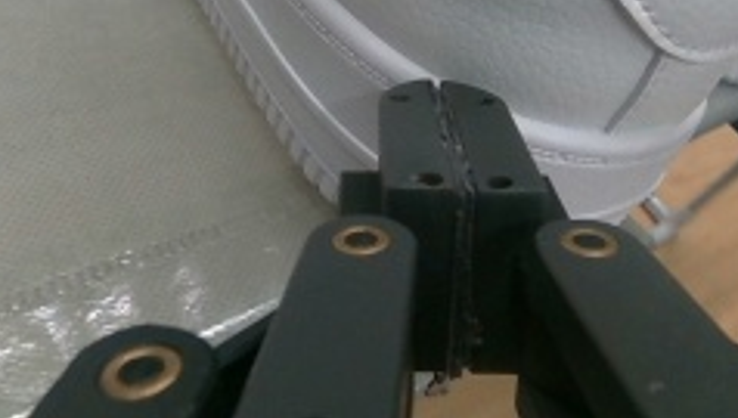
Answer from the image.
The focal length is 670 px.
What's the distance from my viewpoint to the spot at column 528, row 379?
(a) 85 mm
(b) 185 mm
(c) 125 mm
(a)
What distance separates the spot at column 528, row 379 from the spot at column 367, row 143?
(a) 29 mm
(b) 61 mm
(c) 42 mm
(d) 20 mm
(b)
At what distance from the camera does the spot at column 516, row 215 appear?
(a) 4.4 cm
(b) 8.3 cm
(b)
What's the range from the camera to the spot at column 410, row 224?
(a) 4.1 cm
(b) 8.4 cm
(b)
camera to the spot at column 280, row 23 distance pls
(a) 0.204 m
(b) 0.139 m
(b)
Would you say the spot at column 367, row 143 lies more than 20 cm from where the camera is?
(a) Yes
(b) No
(b)
